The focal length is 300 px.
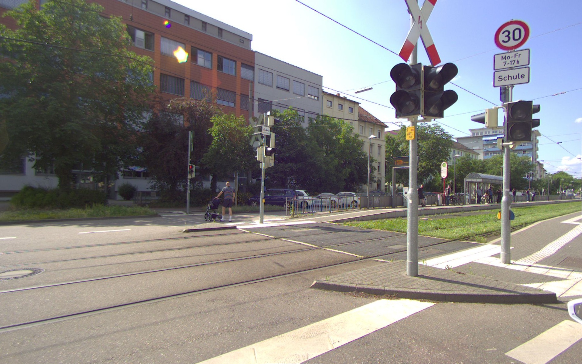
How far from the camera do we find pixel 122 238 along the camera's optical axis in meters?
8.06

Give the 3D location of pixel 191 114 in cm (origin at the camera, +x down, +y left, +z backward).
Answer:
(-535, 817, -2397)

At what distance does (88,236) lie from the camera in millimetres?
8280

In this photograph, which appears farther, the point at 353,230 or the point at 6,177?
the point at 6,177

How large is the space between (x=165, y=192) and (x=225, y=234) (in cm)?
1690

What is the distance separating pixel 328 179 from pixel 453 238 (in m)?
25.0

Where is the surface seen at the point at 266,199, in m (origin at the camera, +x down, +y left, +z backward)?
(1.16, 2.13, -24.09)

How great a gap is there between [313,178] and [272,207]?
12.2m

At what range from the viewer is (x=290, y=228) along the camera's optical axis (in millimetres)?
10514

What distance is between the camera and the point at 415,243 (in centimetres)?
802

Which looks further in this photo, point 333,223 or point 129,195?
point 129,195

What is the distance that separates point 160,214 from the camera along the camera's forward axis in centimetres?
1640

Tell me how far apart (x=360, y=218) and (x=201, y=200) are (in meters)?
15.2

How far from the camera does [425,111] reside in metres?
4.52

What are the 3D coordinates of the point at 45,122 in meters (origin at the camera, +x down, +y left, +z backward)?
(-3.30, 13.77, -16.60)

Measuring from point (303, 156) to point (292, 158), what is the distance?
47.1 inches

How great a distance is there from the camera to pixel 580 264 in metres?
5.82

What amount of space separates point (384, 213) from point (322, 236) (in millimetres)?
8739

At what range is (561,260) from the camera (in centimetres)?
624

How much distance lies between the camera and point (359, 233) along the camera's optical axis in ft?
31.2

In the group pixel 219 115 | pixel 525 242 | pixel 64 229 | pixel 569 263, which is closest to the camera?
pixel 569 263

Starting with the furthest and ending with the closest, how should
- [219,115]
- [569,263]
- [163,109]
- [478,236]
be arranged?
[163,109], [219,115], [478,236], [569,263]

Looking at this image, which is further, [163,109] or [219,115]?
[163,109]
